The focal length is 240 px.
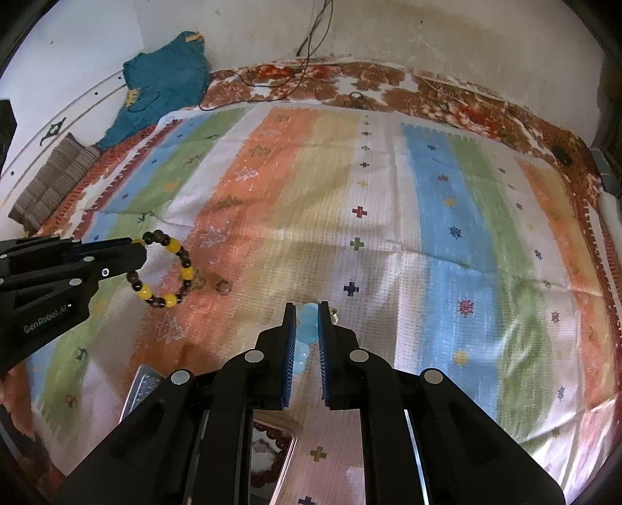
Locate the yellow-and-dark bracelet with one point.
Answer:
(165, 267)

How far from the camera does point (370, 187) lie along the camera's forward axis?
0.341 meters

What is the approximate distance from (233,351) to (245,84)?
815 millimetres

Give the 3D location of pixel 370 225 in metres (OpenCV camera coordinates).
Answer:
(0.076, -0.037, 0.299)

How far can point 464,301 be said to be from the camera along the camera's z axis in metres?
0.234

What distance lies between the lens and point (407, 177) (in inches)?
13.99

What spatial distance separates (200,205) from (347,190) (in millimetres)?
226

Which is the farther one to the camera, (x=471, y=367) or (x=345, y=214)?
(x=345, y=214)

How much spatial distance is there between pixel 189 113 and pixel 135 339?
0.674 m

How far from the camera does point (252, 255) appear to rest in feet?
0.945

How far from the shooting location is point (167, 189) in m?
0.368

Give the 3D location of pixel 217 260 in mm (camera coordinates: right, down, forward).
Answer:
(-117, 9, 286)

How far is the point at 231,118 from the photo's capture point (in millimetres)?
505

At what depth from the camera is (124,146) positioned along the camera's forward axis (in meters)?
0.527

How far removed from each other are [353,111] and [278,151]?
25.7 cm

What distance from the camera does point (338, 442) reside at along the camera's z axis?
0.534 ft

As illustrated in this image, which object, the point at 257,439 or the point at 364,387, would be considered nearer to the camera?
the point at 364,387

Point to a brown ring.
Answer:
[223,286]

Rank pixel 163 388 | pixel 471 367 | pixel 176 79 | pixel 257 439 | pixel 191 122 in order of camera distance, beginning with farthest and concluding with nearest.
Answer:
pixel 176 79
pixel 191 122
pixel 471 367
pixel 257 439
pixel 163 388
